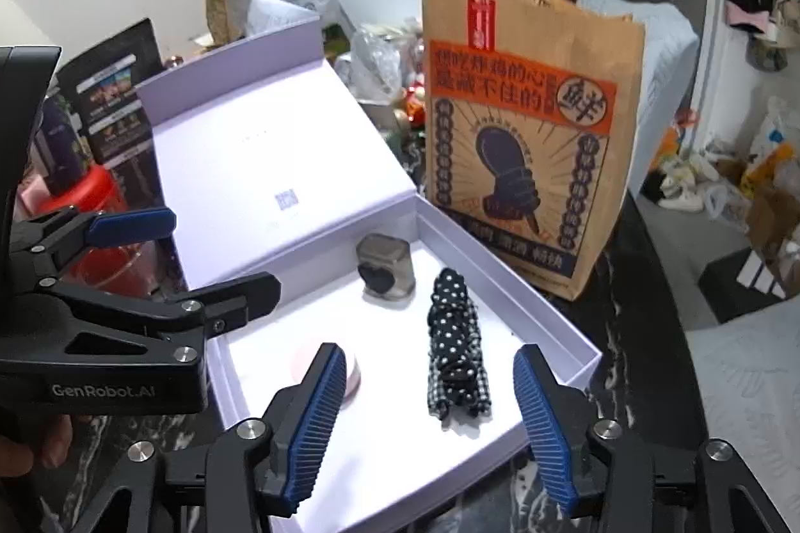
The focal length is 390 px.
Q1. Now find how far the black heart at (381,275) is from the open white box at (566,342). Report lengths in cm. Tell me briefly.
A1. ~15.7 centimetres

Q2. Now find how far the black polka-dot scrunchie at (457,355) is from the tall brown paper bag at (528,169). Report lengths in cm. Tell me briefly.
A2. ~14.2 centimetres

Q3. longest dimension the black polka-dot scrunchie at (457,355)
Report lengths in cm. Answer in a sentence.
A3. That's around 10.8 centimetres.

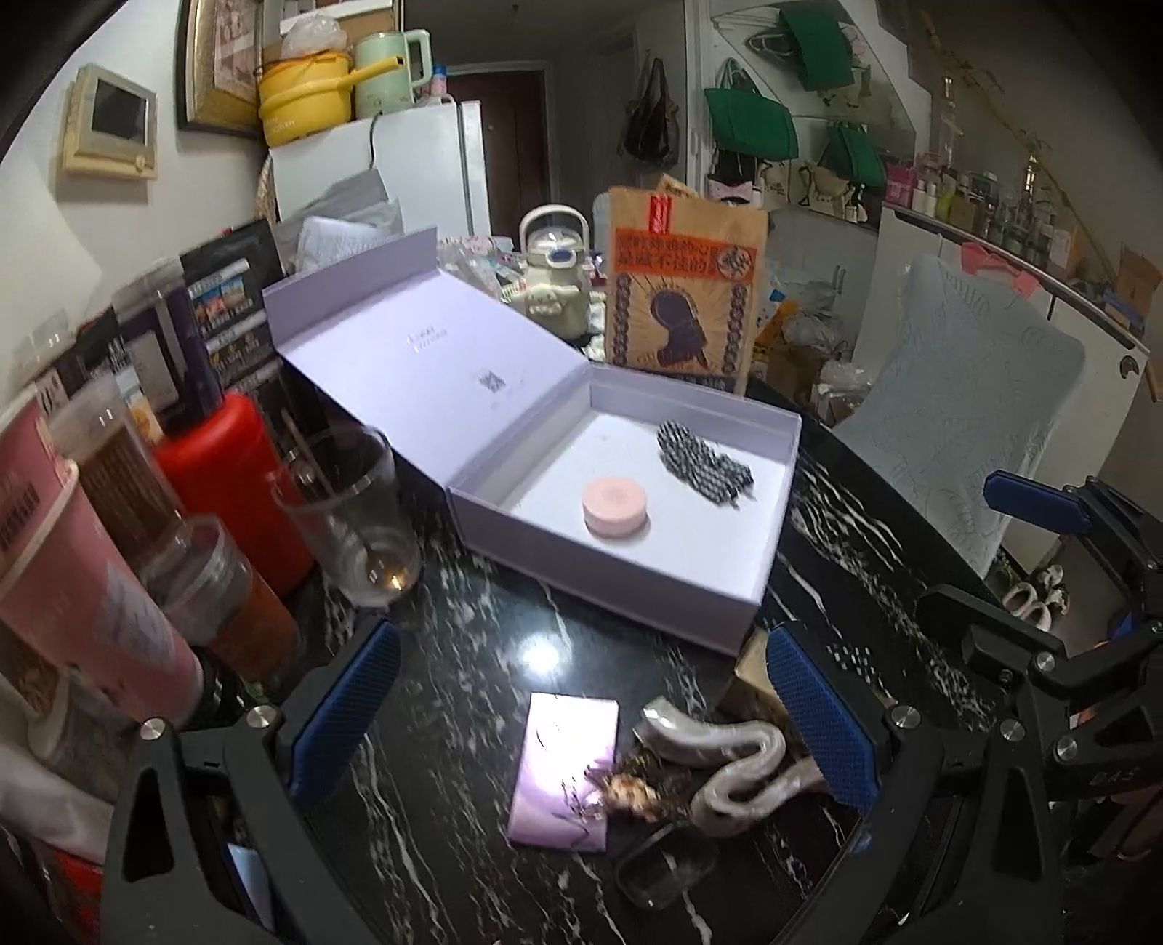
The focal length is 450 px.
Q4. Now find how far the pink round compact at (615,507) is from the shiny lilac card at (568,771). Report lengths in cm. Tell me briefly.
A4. ~19.3 centimetres

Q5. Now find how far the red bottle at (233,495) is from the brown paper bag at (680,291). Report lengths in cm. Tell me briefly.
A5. ~41.6 centimetres

